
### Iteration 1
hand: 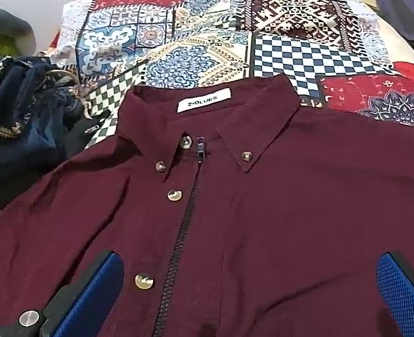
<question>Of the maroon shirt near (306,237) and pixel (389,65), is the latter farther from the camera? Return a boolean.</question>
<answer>true</answer>
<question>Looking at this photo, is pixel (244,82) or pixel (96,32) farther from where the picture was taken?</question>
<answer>pixel (96,32)</answer>
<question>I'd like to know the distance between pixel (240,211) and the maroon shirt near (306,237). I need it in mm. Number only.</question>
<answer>57</answer>
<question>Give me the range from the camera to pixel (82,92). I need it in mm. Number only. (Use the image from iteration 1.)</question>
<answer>523</answer>
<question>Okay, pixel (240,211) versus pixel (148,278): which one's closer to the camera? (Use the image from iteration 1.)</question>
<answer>pixel (148,278)</answer>

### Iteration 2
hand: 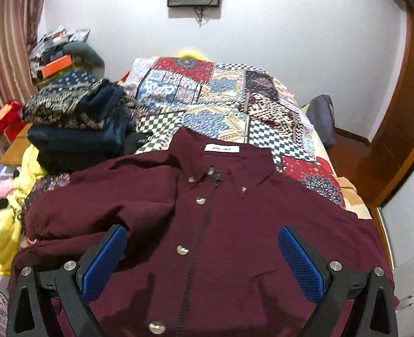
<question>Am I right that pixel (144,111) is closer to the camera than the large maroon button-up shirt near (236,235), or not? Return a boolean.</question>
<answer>false</answer>
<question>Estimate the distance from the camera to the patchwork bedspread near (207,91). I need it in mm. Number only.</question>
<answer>650</answer>
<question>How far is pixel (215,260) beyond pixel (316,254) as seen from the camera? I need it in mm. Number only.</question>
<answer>108</answer>

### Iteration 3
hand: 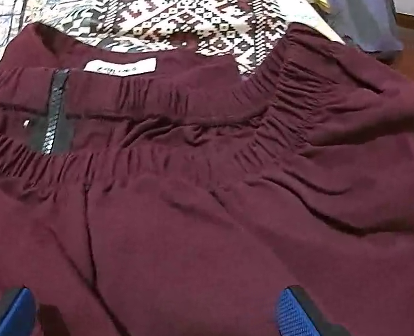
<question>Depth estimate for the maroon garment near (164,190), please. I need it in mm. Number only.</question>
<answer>171</answer>
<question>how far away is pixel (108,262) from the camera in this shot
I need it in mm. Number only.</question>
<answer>140</answer>
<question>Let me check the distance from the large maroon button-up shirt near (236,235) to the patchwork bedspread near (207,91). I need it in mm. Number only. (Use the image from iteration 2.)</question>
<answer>575</answer>
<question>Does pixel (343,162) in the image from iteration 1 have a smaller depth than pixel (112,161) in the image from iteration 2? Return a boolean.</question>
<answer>true</answer>
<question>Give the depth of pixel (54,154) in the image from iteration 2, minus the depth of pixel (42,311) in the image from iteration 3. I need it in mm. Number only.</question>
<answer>175</answer>
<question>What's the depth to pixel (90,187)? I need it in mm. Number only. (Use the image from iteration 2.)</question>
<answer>274</answer>
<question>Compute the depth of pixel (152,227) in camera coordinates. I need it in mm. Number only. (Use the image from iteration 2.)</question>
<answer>191</answer>
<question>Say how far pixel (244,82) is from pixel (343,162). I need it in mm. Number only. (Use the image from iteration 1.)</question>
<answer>147</answer>
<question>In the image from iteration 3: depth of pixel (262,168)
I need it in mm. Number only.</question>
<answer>184</answer>
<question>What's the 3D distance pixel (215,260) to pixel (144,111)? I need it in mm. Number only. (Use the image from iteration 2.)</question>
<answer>472</answer>
